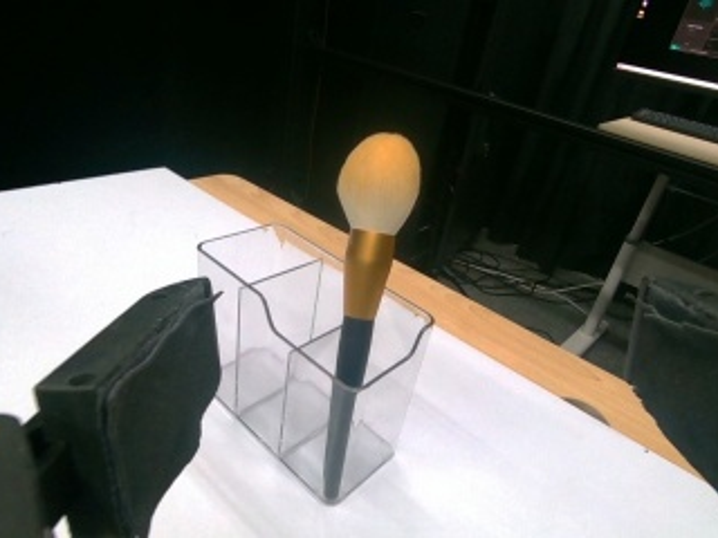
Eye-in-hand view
<question>depth of pixel x=701, y=283
Answer in a sentence.</question>
<answer>The depth is 141.9 centimeters.</answer>
<question>Could you work out the distance between pixel x=324, y=319 and pixel x=692, y=77? Tell me briefly.</question>
<answer>Straight line: 146.4 centimeters.</answer>
<question>Work out how far pixel x=501, y=496 is from the camera's viewpoint. Tell me briefly.</question>
<answer>Close to 28.6 centimeters.</answer>
<question>Tell me the distance between pixel x=501, y=496 and pixel x=449, y=395. Answer in a sentence.</question>
<answer>It's about 8.2 centimeters.</answer>
<question>Measure pixel x=701, y=283 to pixel x=436, y=483, straight line. Answer in a sentence.</question>
<answer>My estimate is 150.2 centimeters.</answer>
<question>Would pixel x=584, y=449 be more than 14 centimeters from the camera in this shot?</question>
<answer>Yes</answer>
<question>Please report the distance between the lens and pixel x=324, y=319. Answer in a sentence.</question>
<answer>Its depth is about 31.5 centimeters.</answer>
<question>Is the camera closer to pixel x=436, y=483 than to pixel x=449, y=395?</question>
<answer>Yes</answer>
